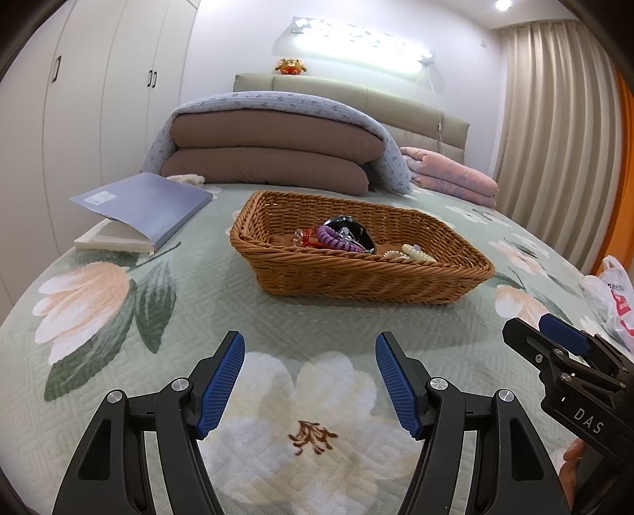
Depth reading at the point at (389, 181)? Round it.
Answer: roughly 75 cm
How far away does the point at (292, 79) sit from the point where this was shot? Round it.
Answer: roughly 132 cm
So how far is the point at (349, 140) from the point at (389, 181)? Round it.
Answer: roughly 21 cm
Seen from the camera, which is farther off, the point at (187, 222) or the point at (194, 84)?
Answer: the point at (194, 84)
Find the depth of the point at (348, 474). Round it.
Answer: roughly 10 cm
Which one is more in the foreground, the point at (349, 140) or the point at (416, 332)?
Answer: the point at (416, 332)
